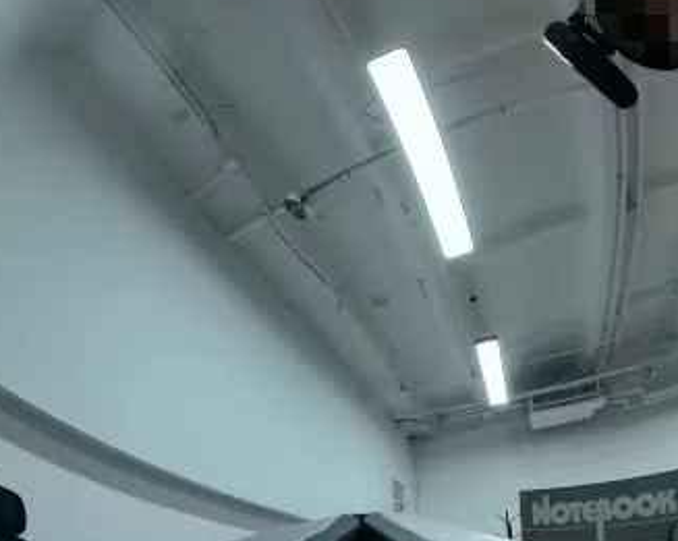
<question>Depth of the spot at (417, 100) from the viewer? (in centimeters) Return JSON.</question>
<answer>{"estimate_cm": 150}</answer>
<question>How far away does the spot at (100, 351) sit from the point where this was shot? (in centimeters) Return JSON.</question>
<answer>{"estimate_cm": 123}</answer>
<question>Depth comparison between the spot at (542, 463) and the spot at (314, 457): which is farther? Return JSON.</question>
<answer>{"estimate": "spot at (542, 463)"}</answer>
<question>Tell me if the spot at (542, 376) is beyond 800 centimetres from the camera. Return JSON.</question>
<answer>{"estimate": false}</answer>
